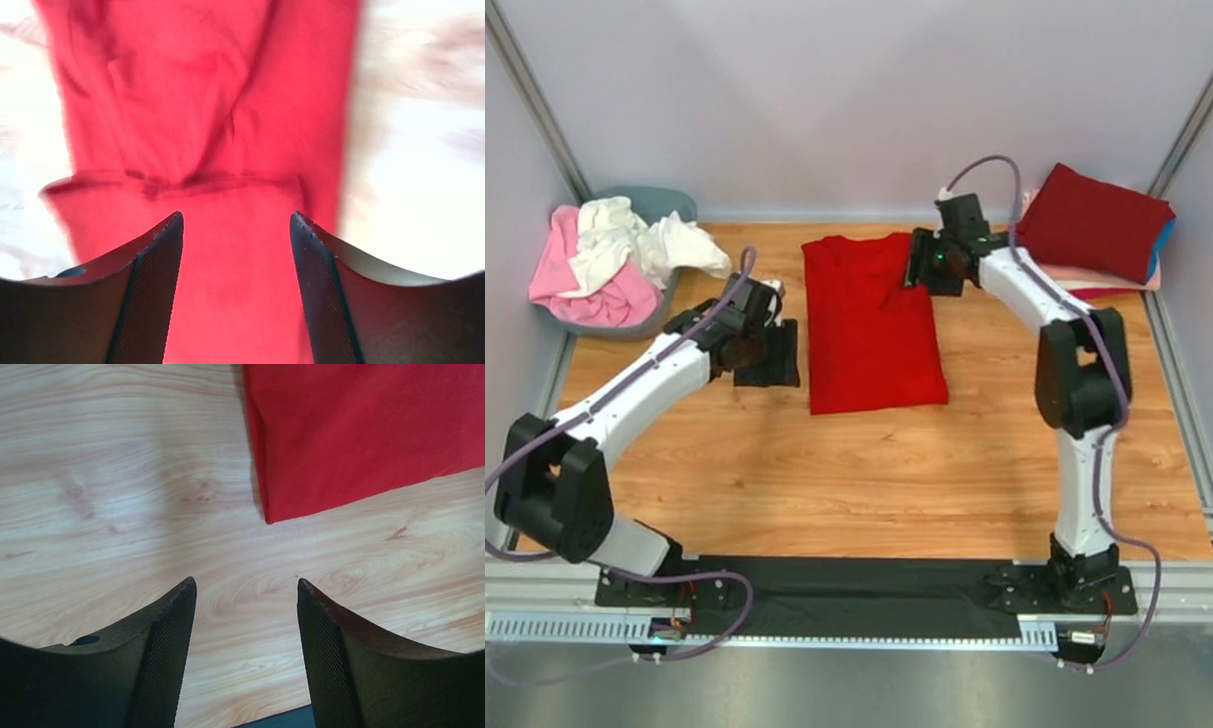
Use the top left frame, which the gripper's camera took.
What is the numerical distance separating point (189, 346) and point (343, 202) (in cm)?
18.9

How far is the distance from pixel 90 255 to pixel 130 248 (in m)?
0.199

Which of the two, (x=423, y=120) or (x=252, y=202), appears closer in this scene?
(x=423, y=120)

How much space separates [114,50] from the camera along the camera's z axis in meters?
0.216

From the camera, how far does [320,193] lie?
0.201 metres

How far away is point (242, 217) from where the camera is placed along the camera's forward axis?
0.703 ft

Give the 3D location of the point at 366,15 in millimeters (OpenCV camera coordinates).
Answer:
(75, -97, 170)

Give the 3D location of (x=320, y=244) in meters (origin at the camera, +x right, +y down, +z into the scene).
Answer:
(0.028, 0.022, 0.100)

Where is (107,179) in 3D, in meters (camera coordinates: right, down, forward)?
(-0.110, -0.001, 0.245)

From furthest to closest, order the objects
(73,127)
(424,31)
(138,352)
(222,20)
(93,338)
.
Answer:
(73,127) → (222,20) → (424,31) → (138,352) → (93,338)

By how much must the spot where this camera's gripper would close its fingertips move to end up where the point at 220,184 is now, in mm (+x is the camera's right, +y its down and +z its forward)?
(-12, -18, 67)

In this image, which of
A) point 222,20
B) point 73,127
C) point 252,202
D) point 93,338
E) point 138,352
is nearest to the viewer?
point 93,338

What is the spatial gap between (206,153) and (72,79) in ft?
0.404

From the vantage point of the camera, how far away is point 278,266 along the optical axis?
21.7 cm

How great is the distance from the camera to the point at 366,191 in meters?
0.195

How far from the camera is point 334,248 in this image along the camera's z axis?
0.095 meters

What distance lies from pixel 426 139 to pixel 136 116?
7.75 inches

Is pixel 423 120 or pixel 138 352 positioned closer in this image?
pixel 138 352

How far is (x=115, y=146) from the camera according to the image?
0.236 meters

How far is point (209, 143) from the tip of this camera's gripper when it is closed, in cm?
7.7

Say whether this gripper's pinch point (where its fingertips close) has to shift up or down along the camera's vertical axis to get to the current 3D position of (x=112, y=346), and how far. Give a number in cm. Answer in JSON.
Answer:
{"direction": "down", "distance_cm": 2.0}

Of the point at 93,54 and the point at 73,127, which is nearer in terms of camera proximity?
the point at 93,54

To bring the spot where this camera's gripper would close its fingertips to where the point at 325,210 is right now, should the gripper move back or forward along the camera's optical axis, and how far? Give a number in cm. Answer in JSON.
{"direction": "forward", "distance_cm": 5.3}

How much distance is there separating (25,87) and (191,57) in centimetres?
20.2

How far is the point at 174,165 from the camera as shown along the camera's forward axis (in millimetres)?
221

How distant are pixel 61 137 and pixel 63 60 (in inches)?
3.76

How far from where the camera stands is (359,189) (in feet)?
0.645
